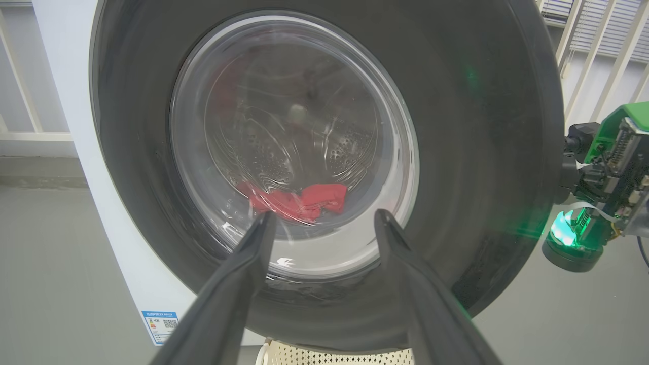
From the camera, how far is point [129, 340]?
21 inches
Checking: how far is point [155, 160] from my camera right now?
13 inches
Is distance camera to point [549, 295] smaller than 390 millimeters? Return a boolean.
false
